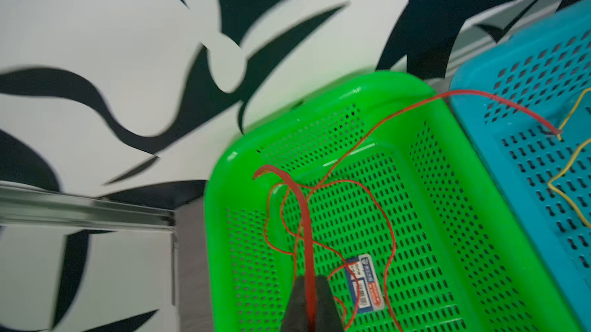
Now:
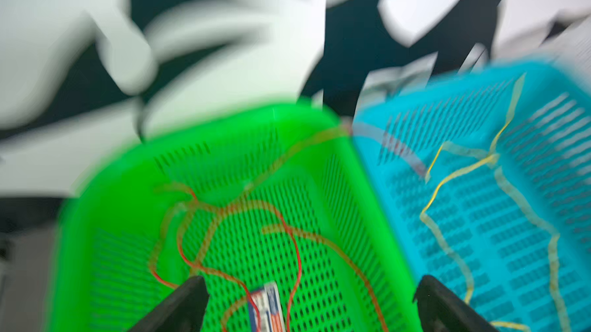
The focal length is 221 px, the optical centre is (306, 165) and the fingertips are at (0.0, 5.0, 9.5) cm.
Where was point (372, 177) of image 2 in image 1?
[476, 142]
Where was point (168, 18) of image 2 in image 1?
[255, 24]
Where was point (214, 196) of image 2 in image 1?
[303, 175]
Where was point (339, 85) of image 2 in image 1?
[426, 43]
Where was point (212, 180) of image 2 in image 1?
[301, 161]
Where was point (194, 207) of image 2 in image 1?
[288, 186]
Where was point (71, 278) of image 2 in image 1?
[218, 244]
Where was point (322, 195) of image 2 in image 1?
[412, 167]
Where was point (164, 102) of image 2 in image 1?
[258, 97]
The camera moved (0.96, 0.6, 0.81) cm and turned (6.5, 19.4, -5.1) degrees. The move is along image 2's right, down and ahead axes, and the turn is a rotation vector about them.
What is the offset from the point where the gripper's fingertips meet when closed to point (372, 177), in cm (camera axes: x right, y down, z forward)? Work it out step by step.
Same point in image 1: (476, 142)
Lens distortion: small
Corrected for the turn = (476, 142) rotated by (-6.5, -19.4, 5.1) degrees = (378, 179)
Disparity in x = 378 - 372 = 6 px, too small to triangulate
Estimated depth ≈ 19.6 cm
Right of the camera = (x - centre x) · depth / focal length = (372 - 306) · 19.6 / 221 = 5.9 cm
Down from the camera = (y - centre y) · depth / focal length = (177 - 165) · 19.6 / 221 = 1.1 cm
Offset = (right, down, depth) - fingertips = (5.9, 1.1, 19.6) - (0.0, 5.0, 9.5) = (5.9, -3.9, 10.1) cm
Is that point where the fingertips would close? no
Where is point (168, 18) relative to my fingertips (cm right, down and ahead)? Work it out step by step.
Same point in image 1: (255, 24)
Lens distortion: small
Corrected for the turn = (255, 24) rotated by (-6.5, -19.4, 5.1) degrees = (186, 34)
Disparity in x = 186 - 168 = 18 px
Pixels from centre = 186 - 306 = -120 px
Depth = (focal length · move right - pixels from centre · move ahead) / disparity = (221 · 0.96 - (-120) · 0.81) / 18 = (212.16 - (-97.2)) / 18 = 309.36 / 18 = 17.2 cm
Right of the camera ≈ -10.9 cm
Down from the camera ≈ -10.7 cm
Offset = (right, down, depth) - fingertips = (-10.9, -10.7, 17.2) - (0.0, 5.0, 9.5) = (-10.9, -15.7, 7.7) cm
Is that point where the fingertips would close? no
